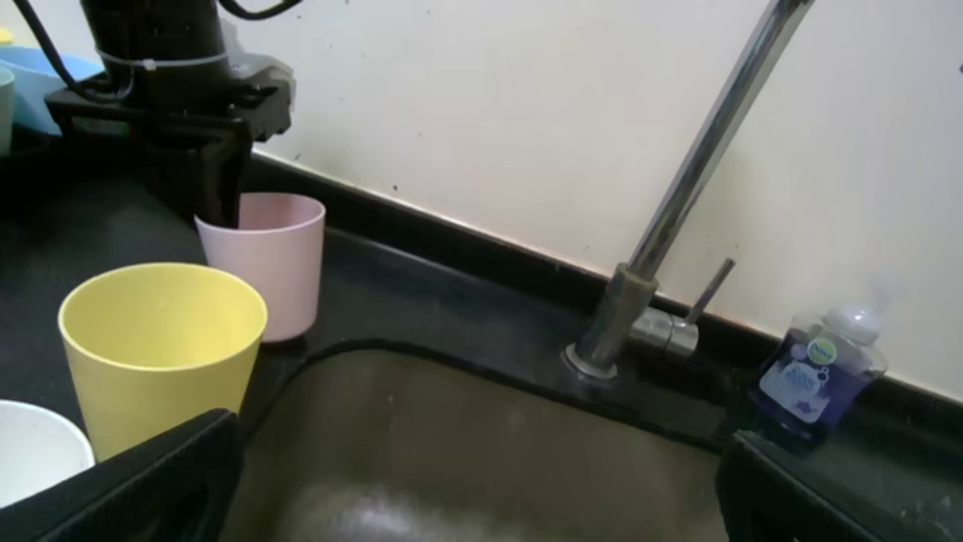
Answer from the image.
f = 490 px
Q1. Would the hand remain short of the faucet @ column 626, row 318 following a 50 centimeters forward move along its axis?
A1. no

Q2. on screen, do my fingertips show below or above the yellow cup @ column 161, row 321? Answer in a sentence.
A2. The fingertips appear below the yellow cup @ column 161, row 321 in the shot.

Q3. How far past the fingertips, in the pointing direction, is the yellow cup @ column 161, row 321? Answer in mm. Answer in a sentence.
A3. The approach-axis offset between the TCP and the yellow cup @ column 161, row 321 is 134 millimeters.

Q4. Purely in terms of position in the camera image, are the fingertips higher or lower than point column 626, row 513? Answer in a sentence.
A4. In the camera image, the fingertips appear higher than point column 626, row 513.

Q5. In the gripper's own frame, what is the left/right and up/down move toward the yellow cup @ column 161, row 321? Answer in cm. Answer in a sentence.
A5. The sideways and vertical offset from the gripper's axis to the yellow cup @ column 161, row 321 is 16.3 centimeters to the left and 6.1 centimeters down.

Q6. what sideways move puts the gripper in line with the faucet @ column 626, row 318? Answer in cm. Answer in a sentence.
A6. Relative to the jaws, the side-to-side position of the faucet @ column 626, row 318 is 11.6 centimeters to the right.

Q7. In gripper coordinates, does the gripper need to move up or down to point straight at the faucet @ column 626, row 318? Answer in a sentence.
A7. For pointing at the faucet @ column 626, row 318, the required vertical shift in the gripper's frame is down.

